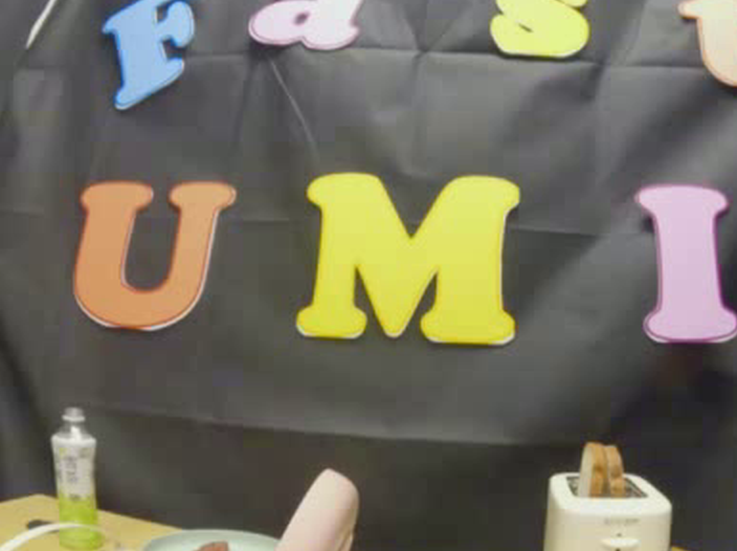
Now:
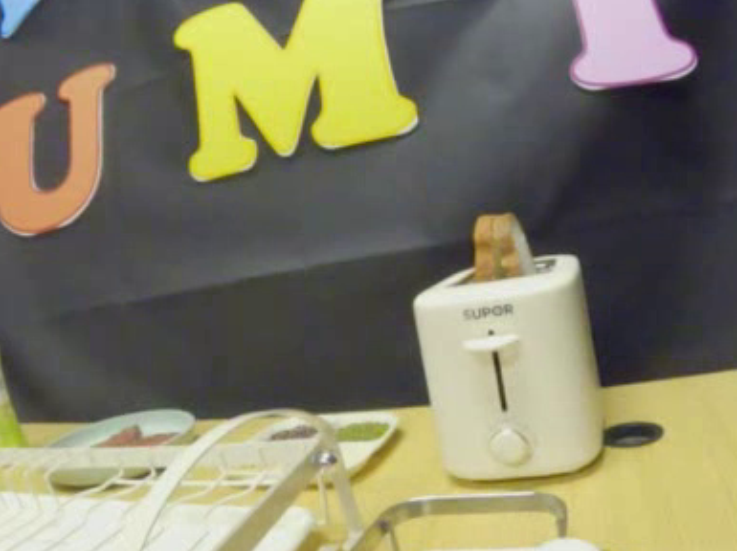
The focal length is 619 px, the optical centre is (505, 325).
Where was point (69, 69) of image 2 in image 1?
[186, 175]
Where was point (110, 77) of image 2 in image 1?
[229, 200]
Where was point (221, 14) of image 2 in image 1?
[357, 182]
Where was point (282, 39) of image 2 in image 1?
[411, 228]
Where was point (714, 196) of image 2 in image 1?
[725, 431]
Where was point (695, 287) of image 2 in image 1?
[696, 499]
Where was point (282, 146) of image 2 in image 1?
[390, 326]
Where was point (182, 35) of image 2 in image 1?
[316, 189]
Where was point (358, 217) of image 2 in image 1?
[446, 405]
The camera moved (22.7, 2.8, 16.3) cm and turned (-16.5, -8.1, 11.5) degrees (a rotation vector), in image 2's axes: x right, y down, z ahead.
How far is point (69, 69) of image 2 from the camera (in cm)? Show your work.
Same point in image 1: (186, 175)
Lens distortion: too large to triangulate
Depth by eye ≈ 73.4 cm
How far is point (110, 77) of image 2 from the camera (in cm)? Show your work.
Same point in image 1: (229, 200)
Lens distortion: too large to triangulate
Depth by eye ≈ 73.5 cm
